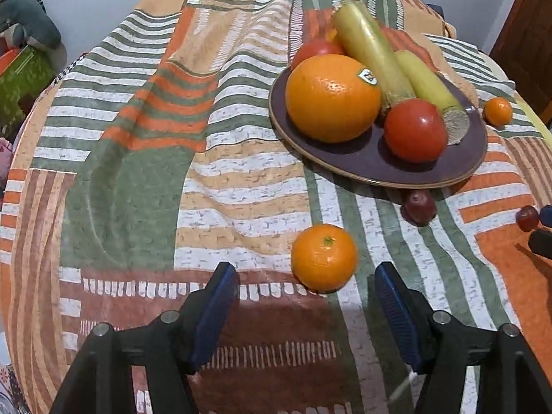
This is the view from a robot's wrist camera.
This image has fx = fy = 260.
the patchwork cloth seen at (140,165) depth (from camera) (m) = 0.16
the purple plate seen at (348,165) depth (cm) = 16
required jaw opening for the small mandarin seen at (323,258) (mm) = 33
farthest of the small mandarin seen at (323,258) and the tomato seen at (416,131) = tomato
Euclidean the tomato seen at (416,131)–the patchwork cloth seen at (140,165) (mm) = 192
